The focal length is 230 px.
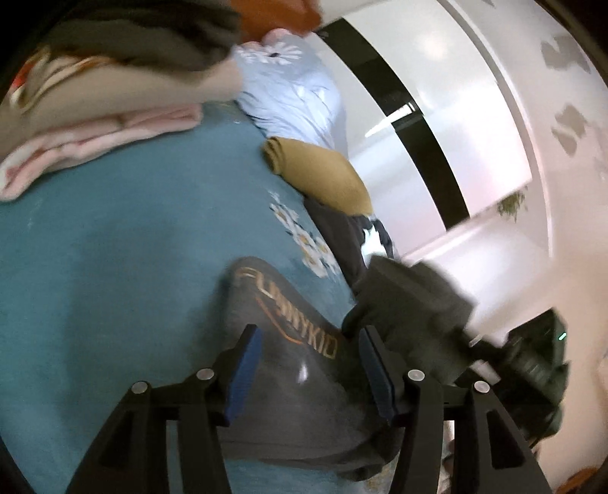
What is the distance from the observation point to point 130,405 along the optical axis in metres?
0.052

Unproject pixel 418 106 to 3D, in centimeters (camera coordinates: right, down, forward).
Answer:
(85.4, -123.5, 133.1)

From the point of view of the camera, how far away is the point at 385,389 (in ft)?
0.244

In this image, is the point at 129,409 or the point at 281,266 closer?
the point at 129,409

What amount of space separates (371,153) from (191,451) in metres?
1.909

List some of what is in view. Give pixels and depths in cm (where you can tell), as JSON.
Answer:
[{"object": "teal floral bedspread", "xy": [114, 266], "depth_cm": 12.4}, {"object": "grey sweatshirt", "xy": [288, 364]}, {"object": "pale blue duvet", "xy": [288, 95], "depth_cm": 70.0}, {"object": "lifted sleeve", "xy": [410, 304]}, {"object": "mustard garment", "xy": [323, 174], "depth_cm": 53.6}]

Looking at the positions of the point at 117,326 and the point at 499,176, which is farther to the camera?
the point at 499,176

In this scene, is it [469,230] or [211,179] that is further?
[469,230]

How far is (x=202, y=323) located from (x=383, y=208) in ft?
6.309

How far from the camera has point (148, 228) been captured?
0.542ft

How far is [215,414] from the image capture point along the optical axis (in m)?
0.060

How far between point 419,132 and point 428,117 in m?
0.161

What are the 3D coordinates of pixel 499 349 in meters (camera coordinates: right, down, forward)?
(0.161, 0.069, 0.139)

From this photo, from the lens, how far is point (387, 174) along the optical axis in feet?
5.580

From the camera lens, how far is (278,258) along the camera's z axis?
13.18 inches

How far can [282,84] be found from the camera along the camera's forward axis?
679 millimetres

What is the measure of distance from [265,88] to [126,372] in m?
0.835

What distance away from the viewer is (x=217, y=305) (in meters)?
0.199
